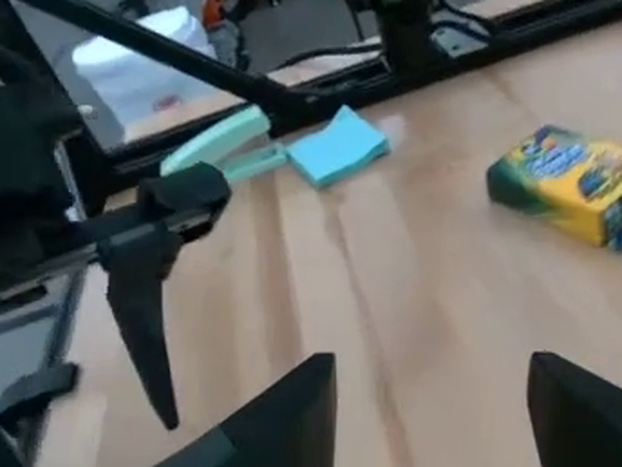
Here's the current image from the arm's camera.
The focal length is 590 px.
Along the line the hand is pointing, how far ahead of the fingertips does the yellow crayon box at 575,180 lie? [inches] Round it. Return JSON. Answer: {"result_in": 12}
Whether the yellow crayon box at 575,180 is to the gripper's right. Return JSON. Answer: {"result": true}
